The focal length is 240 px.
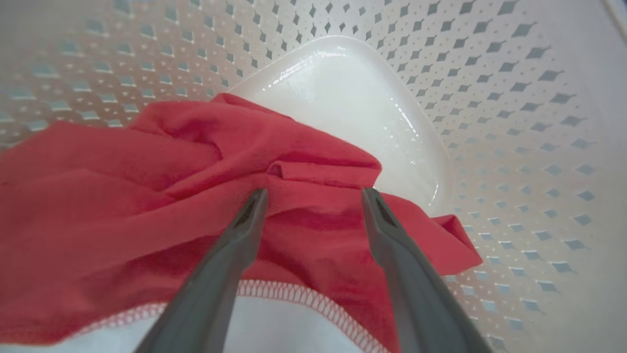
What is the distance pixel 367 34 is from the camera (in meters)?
0.16

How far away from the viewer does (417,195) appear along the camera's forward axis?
199mm

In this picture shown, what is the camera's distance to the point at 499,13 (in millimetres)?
103

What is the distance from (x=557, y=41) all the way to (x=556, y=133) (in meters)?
0.04

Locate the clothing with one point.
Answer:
(146,186)

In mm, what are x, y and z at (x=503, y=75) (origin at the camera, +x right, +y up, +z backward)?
(98, 59, -119)

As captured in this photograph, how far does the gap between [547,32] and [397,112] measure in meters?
0.10

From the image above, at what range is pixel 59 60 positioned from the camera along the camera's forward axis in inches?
3.34

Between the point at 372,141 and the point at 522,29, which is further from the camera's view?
the point at 372,141

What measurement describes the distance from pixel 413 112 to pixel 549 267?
0.409 ft

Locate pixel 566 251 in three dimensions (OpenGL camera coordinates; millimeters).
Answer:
(119, -30, -106)

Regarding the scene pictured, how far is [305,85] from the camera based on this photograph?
0.611 ft

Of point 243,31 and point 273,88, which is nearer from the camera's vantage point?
point 243,31

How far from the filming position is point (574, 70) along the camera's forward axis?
0.311ft

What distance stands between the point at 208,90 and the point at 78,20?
0.08 meters

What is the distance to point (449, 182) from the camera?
0.18m

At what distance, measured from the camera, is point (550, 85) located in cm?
10.5

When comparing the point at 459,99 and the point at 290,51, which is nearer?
the point at 459,99
